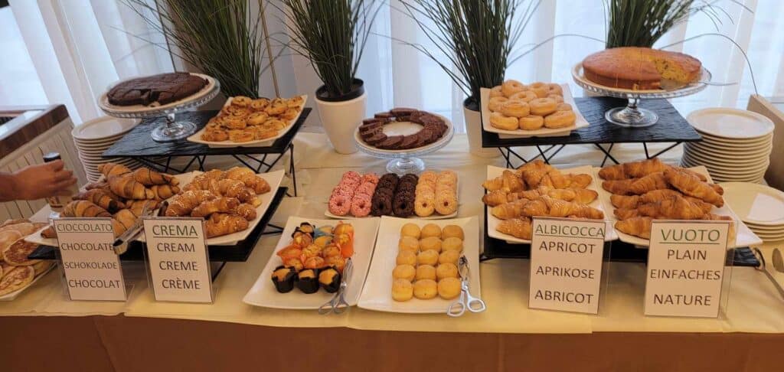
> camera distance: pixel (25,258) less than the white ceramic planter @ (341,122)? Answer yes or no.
yes
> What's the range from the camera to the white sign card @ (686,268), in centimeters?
138.2
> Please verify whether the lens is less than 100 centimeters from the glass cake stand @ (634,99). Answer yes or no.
no
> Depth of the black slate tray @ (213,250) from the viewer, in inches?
61.6
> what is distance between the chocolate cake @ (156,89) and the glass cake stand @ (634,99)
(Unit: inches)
45.7
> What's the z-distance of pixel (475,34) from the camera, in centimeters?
191.3
